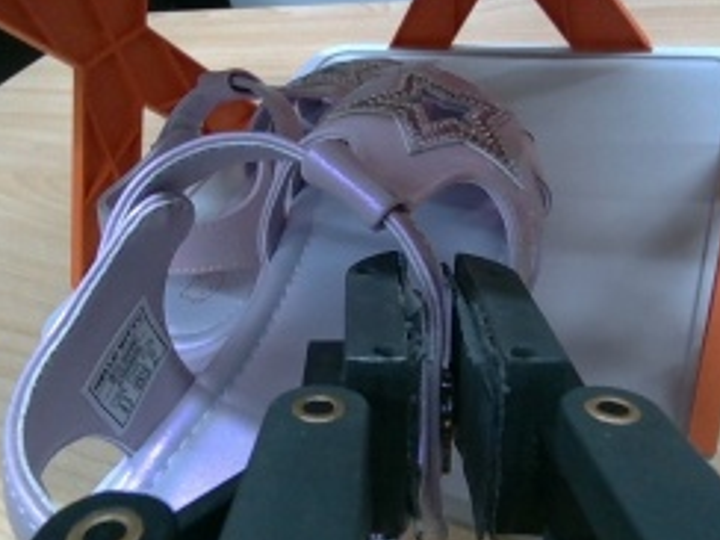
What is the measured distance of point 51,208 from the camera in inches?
13.85

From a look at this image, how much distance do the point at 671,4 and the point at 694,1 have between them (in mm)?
13

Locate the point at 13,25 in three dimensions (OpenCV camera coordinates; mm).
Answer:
(-122, -86, 226)

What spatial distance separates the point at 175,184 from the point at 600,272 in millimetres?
146

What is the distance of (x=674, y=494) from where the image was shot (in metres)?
0.057

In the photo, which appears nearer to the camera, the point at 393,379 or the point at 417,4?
the point at 393,379

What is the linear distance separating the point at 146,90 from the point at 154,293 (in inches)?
6.33

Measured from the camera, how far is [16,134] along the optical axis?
0.435 meters

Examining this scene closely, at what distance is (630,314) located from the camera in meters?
0.203

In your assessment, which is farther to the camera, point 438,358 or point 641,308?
point 641,308

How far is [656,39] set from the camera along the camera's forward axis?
1.130 feet

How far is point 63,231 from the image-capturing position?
330mm

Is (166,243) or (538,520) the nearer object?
(538,520)

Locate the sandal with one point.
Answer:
(234, 311)

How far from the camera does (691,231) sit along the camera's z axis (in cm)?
22.3

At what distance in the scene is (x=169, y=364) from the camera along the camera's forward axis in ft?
0.537

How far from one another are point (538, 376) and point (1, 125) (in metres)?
0.479

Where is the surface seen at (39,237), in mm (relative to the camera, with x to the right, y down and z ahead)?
(-165, -17, 332)
